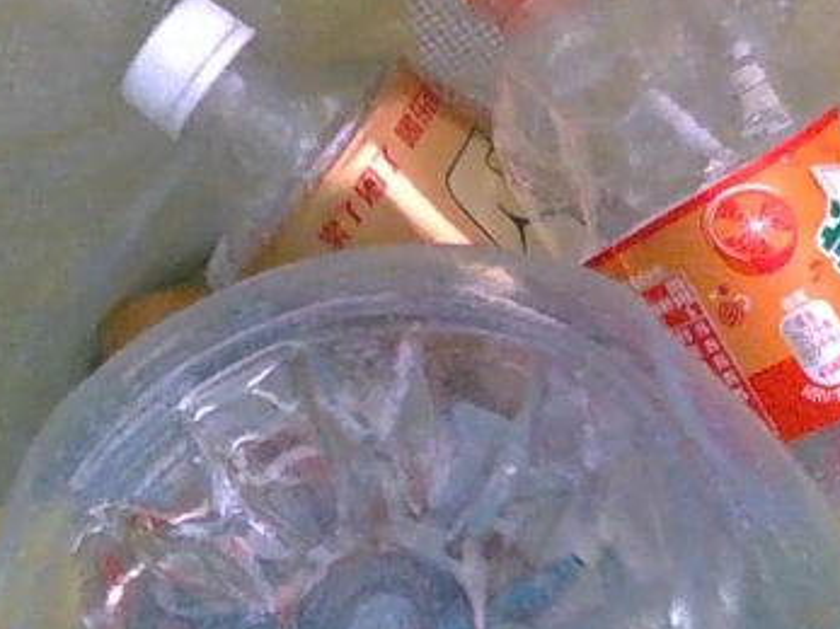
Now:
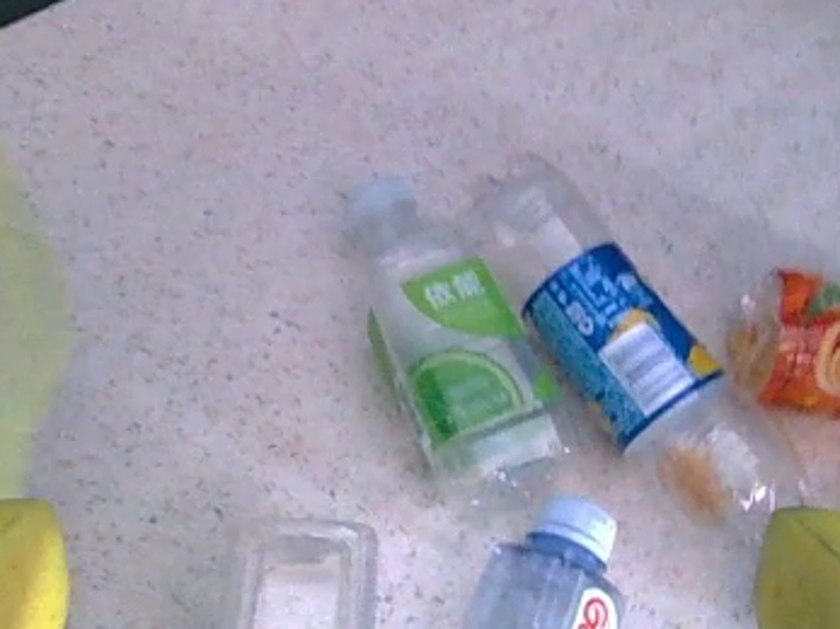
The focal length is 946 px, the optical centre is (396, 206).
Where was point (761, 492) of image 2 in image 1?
out of view
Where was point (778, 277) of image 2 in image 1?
out of view
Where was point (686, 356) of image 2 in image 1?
out of view
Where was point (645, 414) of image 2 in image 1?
out of view
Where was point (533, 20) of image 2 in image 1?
out of view
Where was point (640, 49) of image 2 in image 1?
out of view
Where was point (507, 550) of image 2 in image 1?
out of view
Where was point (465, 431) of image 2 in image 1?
out of view
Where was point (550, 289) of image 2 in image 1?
out of view
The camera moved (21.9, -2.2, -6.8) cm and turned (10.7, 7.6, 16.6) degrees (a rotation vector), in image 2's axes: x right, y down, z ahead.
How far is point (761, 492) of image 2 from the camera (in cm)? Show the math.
Match in image 1: out of view, so can't triangulate
Depth by eye ≈ 39.2 cm
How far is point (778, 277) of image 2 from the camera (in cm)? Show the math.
Match in image 1: out of view, so can't triangulate
Depth by eye ≈ 42.6 cm
